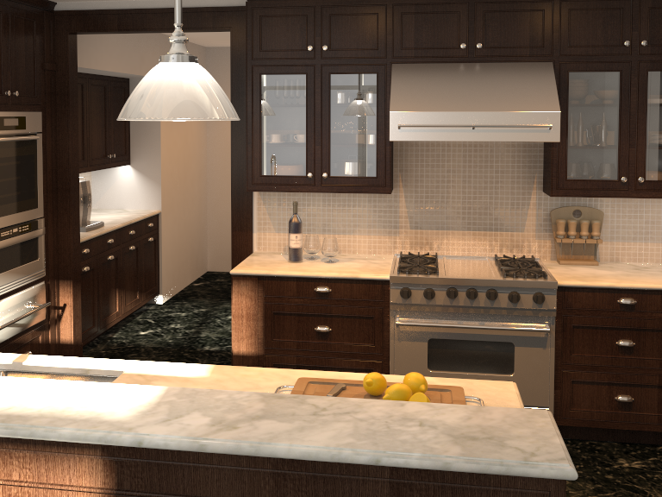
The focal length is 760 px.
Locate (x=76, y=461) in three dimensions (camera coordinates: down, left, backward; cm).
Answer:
(50, 60, -184)

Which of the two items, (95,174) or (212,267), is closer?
(95,174)

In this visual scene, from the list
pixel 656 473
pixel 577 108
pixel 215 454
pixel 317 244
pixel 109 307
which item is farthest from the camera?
pixel 109 307

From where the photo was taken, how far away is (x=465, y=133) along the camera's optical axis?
4.24 m

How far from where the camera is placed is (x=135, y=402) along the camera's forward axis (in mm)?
1978

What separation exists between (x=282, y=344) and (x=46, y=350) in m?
1.78

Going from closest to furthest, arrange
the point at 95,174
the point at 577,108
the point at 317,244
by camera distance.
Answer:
the point at 577,108 < the point at 317,244 < the point at 95,174

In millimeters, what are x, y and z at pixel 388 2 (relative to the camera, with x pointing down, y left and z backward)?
(-1471, -347, -4445)

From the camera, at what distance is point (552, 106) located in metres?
4.18

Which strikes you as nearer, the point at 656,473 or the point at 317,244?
the point at 656,473

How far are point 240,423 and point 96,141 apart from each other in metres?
5.07

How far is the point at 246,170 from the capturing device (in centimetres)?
503

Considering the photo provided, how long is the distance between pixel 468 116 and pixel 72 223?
2840mm

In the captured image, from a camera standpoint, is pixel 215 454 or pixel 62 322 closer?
pixel 215 454

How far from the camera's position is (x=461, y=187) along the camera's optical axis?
488 centimetres

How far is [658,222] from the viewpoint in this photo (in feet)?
15.7

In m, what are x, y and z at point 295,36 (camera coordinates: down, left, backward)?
(-1.30, 0.22, -4.56)

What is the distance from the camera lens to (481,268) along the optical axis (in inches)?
181

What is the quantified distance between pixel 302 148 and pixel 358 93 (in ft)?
1.59

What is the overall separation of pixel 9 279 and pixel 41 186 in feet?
2.27

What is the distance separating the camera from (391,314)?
4440 millimetres

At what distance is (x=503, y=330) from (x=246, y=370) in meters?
2.00

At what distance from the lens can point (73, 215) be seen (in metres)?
5.28
